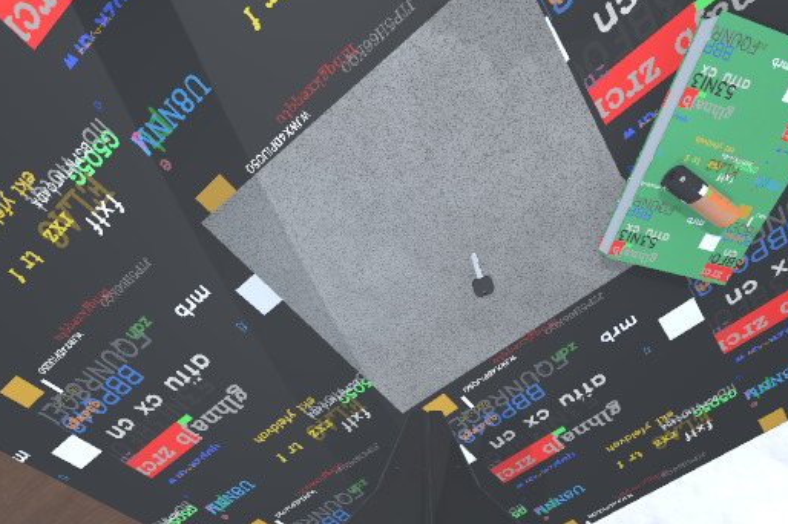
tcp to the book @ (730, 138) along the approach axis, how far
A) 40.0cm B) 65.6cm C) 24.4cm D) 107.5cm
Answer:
C)
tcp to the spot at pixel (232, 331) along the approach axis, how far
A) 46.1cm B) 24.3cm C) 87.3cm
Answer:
B)
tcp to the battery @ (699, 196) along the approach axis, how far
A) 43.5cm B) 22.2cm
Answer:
B)
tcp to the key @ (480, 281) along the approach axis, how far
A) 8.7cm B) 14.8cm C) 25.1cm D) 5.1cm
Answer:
C)
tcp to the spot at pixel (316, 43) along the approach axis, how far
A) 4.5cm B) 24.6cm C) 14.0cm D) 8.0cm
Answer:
B)
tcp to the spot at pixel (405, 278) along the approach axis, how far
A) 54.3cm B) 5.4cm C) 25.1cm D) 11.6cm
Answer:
C)
